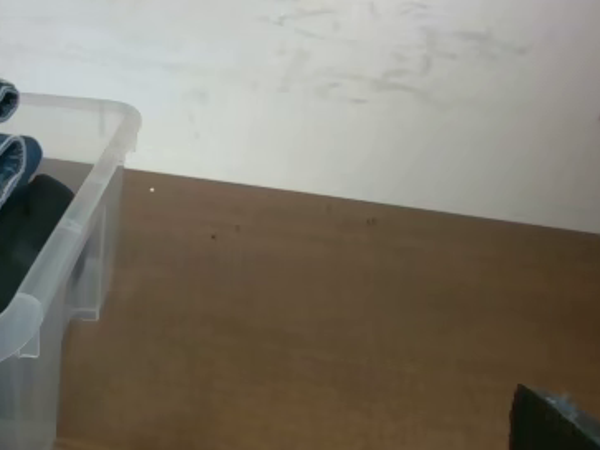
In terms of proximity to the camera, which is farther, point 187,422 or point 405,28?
point 405,28

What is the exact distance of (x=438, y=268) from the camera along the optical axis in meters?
0.534

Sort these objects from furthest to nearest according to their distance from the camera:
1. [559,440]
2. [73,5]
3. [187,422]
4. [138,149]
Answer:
[138,149], [73,5], [187,422], [559,440]

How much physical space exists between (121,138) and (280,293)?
0.191 m

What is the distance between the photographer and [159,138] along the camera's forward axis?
1.986 ft

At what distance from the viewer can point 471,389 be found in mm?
390

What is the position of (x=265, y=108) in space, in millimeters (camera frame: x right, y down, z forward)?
(-40, -128, 594)

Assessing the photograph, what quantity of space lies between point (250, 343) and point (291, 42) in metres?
0.329

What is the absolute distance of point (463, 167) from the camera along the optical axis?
24.84 inches

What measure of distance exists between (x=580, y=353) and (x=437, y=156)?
0.253m

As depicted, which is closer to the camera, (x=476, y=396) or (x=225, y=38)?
(x=476, y=396)

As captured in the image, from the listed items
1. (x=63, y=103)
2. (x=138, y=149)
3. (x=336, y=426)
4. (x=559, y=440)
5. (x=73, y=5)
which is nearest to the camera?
(x=559, y=440)

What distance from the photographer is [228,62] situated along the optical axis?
1.870 feet

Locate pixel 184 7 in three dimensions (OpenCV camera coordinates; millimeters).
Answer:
(-120, -225, 544)

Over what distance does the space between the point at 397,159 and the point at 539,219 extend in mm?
179

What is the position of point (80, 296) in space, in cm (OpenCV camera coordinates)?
(-15.7, 5.2, 36.5)

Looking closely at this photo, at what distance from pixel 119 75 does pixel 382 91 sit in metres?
0.285

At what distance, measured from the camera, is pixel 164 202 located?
554 millimetres

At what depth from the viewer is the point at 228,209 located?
567 mm

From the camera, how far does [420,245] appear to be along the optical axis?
569 millimetres

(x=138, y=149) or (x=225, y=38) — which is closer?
(x=225, y=38)

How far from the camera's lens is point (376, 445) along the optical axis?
326mm

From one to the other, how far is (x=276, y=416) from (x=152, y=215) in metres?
0.271
